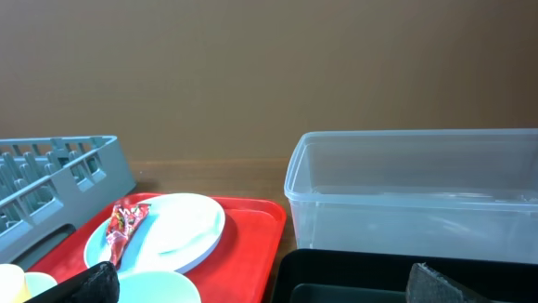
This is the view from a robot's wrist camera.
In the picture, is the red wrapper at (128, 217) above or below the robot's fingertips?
In the picture, the red wrapper at (128, 217) is above the robot's fingertips.
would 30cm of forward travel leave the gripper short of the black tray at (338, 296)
no
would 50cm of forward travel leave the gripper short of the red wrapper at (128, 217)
no
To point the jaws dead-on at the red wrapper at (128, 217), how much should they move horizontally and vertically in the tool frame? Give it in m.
In the gripper frame, pointing the fingers straight at the red wrapper at (128, 217) calls for a shift of 0.200m left and 0.180m down.
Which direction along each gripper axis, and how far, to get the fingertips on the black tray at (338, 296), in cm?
The hand-frame displacement from the fingertips to the black tray at (338, 296) is 7.6cm right, 17.6cm down and 15.1cm forward.
